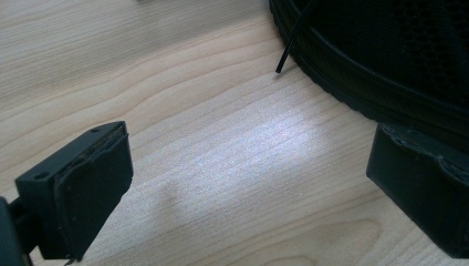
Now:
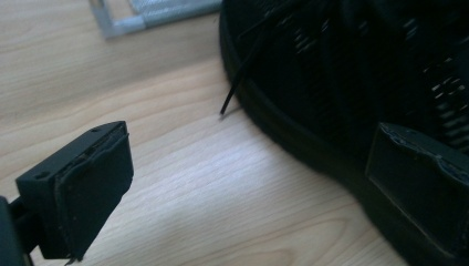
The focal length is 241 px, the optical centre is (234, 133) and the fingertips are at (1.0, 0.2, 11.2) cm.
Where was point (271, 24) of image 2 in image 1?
out of view
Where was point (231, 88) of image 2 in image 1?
[289, 41]
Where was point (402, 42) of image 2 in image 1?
out of view
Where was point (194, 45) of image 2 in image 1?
[236, 2]
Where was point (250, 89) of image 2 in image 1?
[313, 39]
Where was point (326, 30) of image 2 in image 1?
out of view
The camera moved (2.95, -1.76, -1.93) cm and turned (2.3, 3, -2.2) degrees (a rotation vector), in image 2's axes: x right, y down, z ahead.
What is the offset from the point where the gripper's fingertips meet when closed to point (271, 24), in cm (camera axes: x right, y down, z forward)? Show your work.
Match in image 1: out of view, so can't triangulate
Depth: about 15.4 cm
Right of the camera = (x - centre x) * depth / focal length = (271 - 234) * 15.4 / 241 = 2.4 cm
Down from the camera = (y - centre y) * depth / focal length = (24 - 133) * 15.4 / 241 = -7.0 cm
From the fingertips = (right, down, depth) - fingertips = (2.4, -7.0, 15.4) - (1.0, 0.2, 11.2) = (1.4, -7.2, 4.2) cm
Between the fingers? no
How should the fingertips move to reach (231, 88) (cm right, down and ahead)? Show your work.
Match in image 1: (289, 41)
Lens distortion: small
Corrected for the turn = (289, 41) rotated by (-2.3, -3, 2.2) degrees = (278, 55)
Shift in x = 278 - 231 = 47 px
Pixels from centre = 278 - 234 = 44 px
Depth = (focal length * move right - pixels from centre * move ahead) / shift = (241 * 2.95 - 44 * (-1.93)) / 47 = (710.95 - (-84.92)) / 47 = 795.87 / 47 = 16.9 cm
Right of the camera = (x - centre x) * depth / focal length = (231 - 234) * 16.9 / 241 = -0.2 cm
Down from the camera = (y - centre y) * depth / focal length = (88 - 133) * 16.9 / 241 = -3.2 cm
From the fingertips = (right, down, depth) - fingertips = (-0.2, -3.2, 16.9) - (1.0, 0.2, 11.2) = (-1.2, -3.4, 5.7) cm
Between the fingers? no
